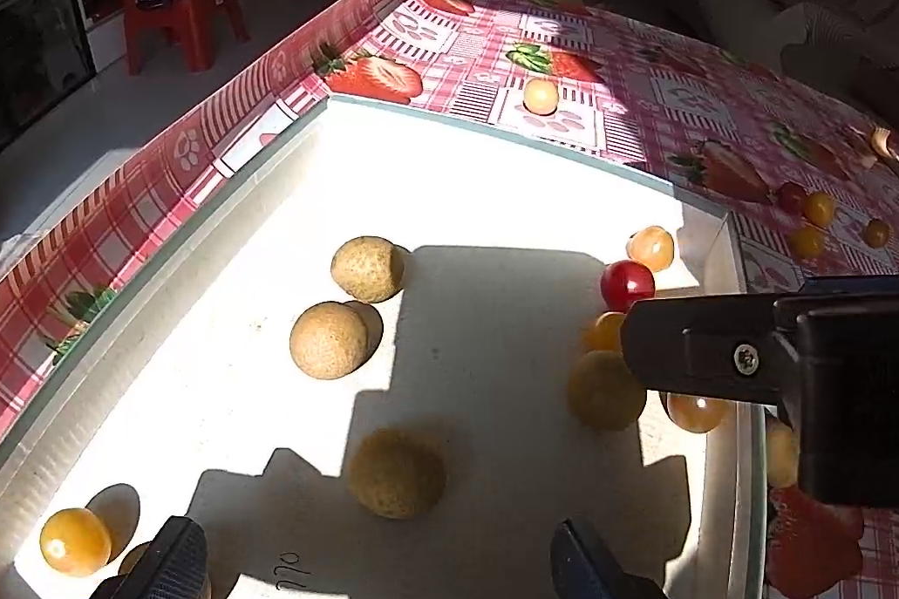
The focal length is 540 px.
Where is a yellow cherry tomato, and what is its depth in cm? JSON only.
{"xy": [74, 541], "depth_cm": 12.2}
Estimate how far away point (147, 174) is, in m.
0.196
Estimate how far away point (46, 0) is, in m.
1.234
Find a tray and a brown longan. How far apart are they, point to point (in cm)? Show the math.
Tray: pixel (286, 203), depth ≈ 23.7 cm
Brown longan: pixel (397, 473), depth ≈ 13.8 cm
Gap across the image ≈ 11.6 cm
Depth gap = 23.7 − 13.8 = 9.9 cm
Straight-line distance = √(gap across the image² + depth gap²) = √(11.6² + 9.9²) = 15.3 cm
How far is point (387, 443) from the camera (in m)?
0.142
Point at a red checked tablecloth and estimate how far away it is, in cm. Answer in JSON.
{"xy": [94, 238], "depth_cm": 18.0}
